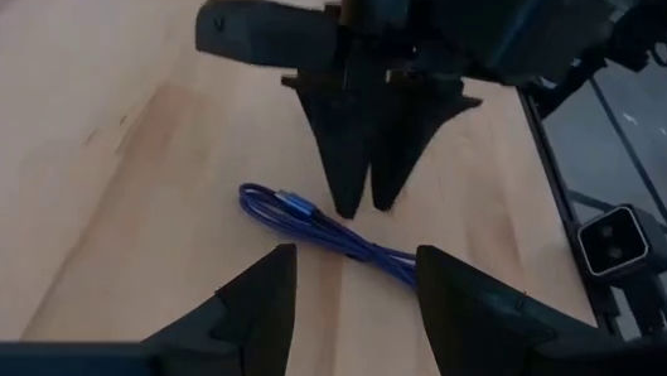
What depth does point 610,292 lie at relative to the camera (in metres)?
0.317

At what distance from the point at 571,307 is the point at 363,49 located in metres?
0.252

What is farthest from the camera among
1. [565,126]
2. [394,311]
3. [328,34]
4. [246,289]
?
[565,126]

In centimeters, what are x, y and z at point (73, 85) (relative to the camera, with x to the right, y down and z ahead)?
(-16.5, -6.5, 25.6)

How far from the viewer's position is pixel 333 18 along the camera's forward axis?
172 millimetres

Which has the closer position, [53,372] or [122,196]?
[53,372]

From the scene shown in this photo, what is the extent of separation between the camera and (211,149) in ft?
0.869

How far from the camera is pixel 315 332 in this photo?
21.8 centimetres

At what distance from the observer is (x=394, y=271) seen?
25.3 centimetres

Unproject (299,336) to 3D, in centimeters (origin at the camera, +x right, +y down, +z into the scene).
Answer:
(-1.8, 7.8, 21.4)

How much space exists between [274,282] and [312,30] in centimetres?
11.2

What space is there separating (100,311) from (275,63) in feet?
0.456

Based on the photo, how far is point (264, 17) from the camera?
0.473ft

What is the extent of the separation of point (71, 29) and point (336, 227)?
0.232 meters

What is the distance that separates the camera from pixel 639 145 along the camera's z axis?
8.651ft

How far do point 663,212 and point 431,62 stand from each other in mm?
2704

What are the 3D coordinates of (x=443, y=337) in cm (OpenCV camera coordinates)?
(2.3, 3.2, 8.7)

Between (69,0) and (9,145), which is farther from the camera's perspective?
(69,0)

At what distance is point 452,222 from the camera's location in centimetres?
30.6

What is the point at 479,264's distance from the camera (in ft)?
0.957

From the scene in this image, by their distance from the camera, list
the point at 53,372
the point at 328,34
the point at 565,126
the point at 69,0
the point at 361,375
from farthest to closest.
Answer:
1. the point at 565,126
2. the point at 69,0
3. the point at 361,375
4. the point at 328,34
5. the point at 53,372

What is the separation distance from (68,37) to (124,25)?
0.133ft

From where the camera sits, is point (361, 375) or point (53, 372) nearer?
point (53, 372)
